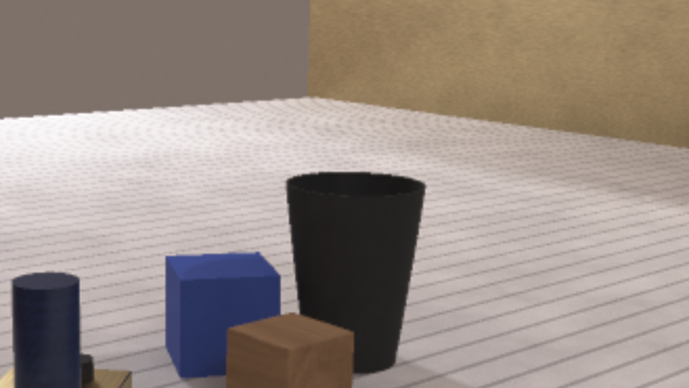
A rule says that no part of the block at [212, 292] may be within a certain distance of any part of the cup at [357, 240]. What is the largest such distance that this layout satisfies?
0.01 meters.
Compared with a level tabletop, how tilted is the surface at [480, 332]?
0 degrees.
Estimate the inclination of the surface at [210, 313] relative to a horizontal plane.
90 degrees.
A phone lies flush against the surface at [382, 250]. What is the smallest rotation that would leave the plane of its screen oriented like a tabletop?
83 degrees.
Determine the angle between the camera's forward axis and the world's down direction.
79 degrees.
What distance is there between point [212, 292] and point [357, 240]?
0.06 meters.
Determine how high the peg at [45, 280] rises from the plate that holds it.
0.05 meters.
